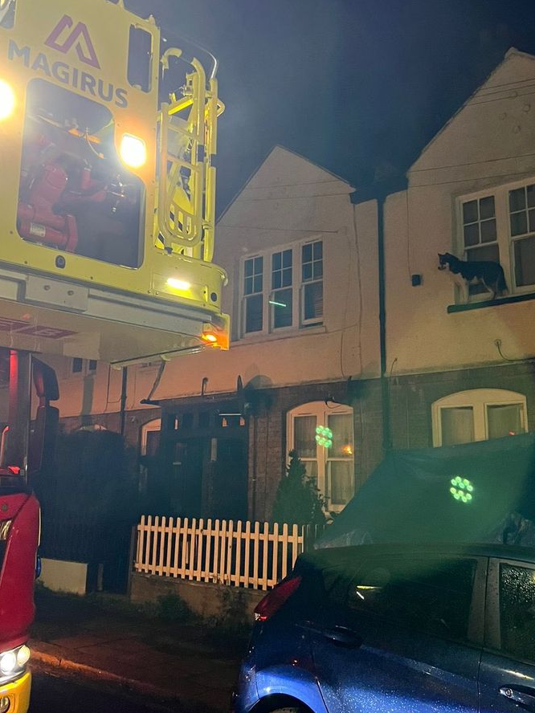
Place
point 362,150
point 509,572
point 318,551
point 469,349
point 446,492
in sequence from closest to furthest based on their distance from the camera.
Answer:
point 509,572 → point 318,551 → point 446,492 → point 469,349 → point 362,150

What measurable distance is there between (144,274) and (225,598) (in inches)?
242

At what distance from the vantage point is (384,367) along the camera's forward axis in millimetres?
11923

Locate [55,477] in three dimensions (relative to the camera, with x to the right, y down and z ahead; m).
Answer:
(-3.87, 2.19, 14.12)

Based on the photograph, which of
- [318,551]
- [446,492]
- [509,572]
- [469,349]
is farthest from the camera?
[469,349]

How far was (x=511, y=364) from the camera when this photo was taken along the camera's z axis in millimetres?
10544

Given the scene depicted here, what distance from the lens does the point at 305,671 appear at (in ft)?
14.7

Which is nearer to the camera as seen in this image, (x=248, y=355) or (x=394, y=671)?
(x=394, y=671)

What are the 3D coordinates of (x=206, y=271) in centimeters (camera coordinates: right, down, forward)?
(-45, -63, 567)

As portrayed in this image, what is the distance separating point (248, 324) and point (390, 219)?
359 centimetres

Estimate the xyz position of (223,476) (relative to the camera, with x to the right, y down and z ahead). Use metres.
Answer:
(-0.81, 2.20, 14.42)

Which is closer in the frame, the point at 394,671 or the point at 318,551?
the point at 394,671

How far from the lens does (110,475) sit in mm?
13548

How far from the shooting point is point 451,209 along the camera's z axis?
11.6m

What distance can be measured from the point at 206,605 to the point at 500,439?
178 inches

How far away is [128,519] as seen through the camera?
11.9 metres

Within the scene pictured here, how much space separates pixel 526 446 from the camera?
8.08 meters

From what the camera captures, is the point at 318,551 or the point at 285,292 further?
the point at 285,292

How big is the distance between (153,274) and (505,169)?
24.6ft

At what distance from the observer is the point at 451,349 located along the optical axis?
11.2 meters

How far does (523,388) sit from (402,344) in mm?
1997

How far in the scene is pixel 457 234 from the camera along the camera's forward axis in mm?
11518

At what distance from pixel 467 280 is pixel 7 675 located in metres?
8.42
